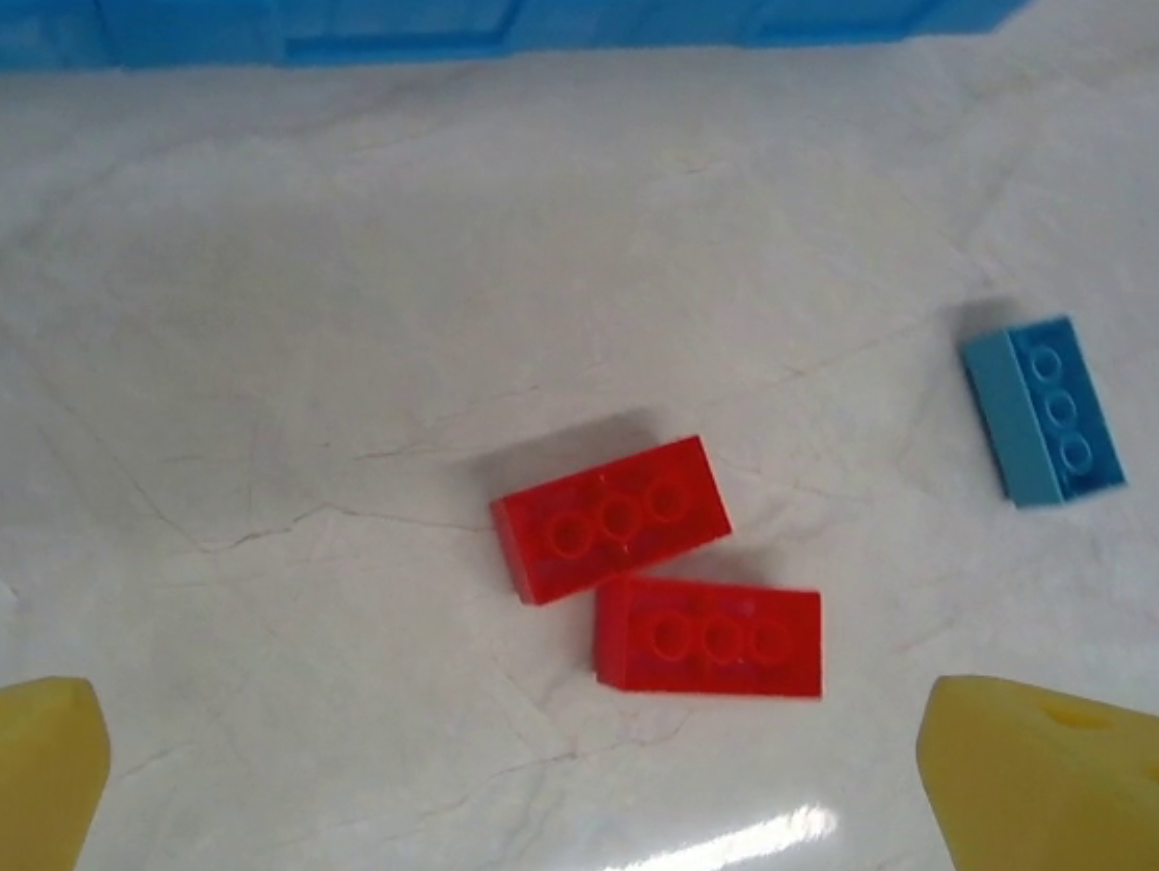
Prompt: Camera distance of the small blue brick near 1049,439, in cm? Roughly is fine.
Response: 28

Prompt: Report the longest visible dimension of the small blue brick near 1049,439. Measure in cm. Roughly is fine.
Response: 6

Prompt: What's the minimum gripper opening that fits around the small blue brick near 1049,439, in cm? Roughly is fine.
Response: 4

